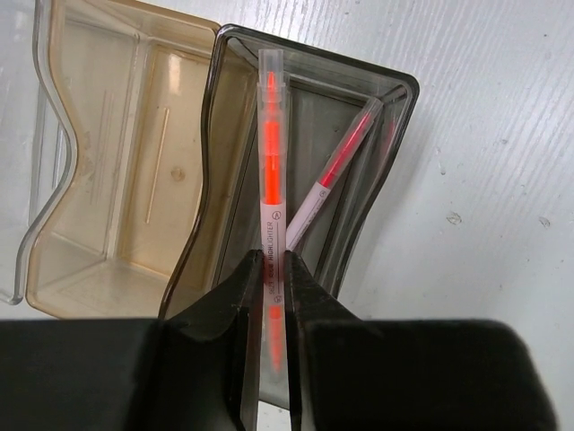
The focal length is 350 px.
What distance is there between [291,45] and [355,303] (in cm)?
15.2

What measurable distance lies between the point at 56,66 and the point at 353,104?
145 millimetres

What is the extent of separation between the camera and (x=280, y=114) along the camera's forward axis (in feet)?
0.41

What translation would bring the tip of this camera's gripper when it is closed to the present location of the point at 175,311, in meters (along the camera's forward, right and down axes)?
(0.028, -0.052, 0.030)

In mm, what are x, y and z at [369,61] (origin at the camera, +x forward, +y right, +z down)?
(186, 43, -85)

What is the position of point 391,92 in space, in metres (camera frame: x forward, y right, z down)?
(0.151, 0.044, -0.055)

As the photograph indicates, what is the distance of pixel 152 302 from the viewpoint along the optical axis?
8.57 inches

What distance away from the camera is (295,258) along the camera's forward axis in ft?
0.44

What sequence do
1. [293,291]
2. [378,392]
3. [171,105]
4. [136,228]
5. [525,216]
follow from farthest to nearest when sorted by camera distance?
[136,228] → [171,105] → [525,216] → [293,291] → [378,392]

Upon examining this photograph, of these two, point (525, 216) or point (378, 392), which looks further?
point (525, 216)

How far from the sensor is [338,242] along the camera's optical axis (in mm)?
210

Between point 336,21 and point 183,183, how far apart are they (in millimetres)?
130

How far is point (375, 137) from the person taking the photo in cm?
18.7

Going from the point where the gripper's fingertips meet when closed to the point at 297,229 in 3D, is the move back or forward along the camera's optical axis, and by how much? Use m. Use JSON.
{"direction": "forward", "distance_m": 0.053}

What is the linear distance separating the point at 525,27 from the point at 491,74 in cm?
2.4

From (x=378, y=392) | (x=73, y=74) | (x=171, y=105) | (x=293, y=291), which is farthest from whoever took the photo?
(x=171, y=105)

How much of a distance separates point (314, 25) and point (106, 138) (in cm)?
13.3

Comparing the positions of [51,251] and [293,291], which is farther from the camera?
[51,251]

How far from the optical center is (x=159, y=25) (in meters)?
0.16

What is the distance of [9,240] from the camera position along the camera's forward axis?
0.868 feet

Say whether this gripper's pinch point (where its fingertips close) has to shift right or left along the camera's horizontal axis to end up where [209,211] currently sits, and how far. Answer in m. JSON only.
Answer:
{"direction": "left", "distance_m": 0.038}

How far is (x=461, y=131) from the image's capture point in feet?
0.61

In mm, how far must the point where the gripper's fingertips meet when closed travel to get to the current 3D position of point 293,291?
52

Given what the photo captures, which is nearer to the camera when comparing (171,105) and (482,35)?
(482,35)

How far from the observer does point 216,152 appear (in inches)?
6.83

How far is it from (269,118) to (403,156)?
100 mm

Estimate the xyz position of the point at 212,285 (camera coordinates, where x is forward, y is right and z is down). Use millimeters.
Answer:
(231, -51, 42)
